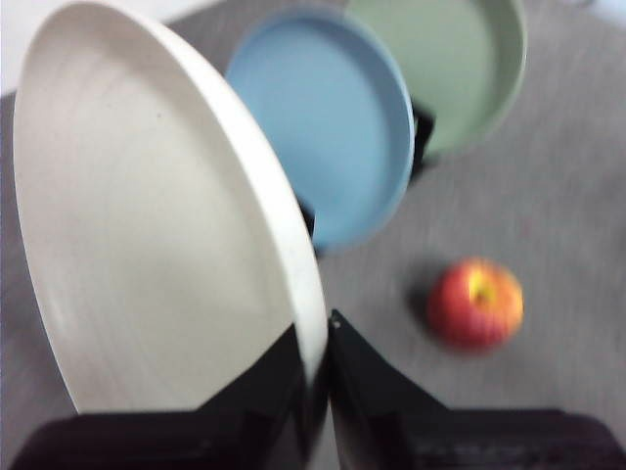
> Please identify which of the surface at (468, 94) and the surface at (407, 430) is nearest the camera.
the surface at (407, 430)
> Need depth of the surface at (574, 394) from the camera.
about 37.1 centimeters
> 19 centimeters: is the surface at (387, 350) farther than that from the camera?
yes
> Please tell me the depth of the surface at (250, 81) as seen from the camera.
about 39.8 centimeters
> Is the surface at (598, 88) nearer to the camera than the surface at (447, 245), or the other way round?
the surface at (447, 245)
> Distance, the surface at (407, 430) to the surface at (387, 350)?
about 34.2 centimeters
